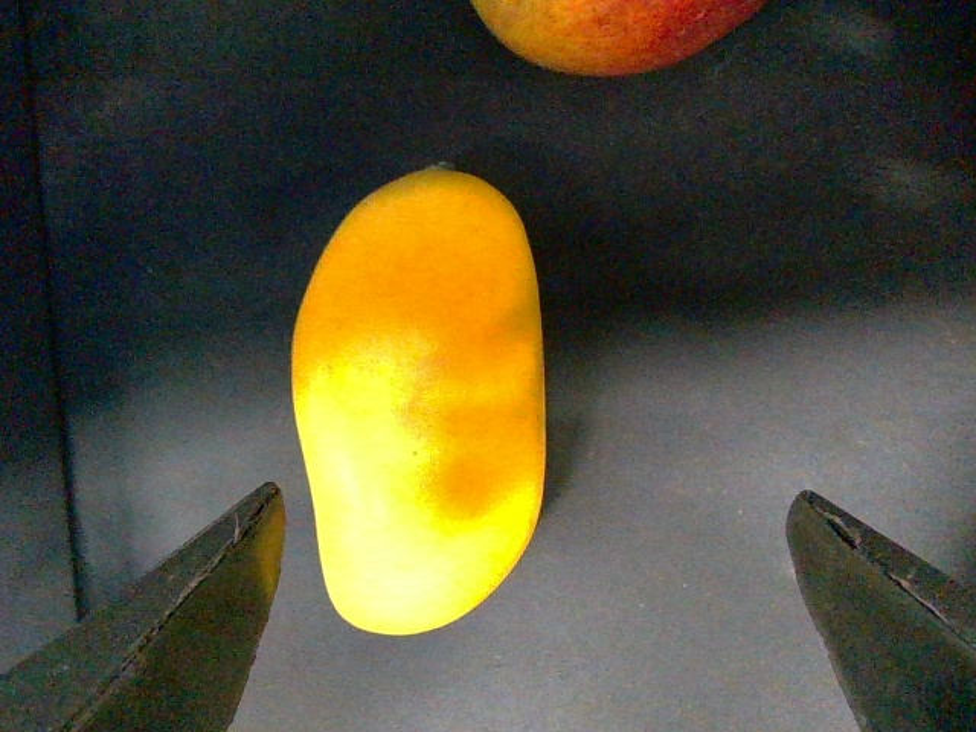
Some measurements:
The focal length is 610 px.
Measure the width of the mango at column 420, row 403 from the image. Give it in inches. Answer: approx. 2.2 in
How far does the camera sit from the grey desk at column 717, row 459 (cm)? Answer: approx. 16.2 cm
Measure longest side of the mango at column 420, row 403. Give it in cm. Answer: approx. 10.9 cm
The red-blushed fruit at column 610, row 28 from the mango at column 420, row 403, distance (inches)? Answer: approx. 3.5 in
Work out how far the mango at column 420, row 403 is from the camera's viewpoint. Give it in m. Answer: approx. 0.123 m
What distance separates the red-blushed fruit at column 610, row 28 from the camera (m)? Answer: approx. 0.129 m
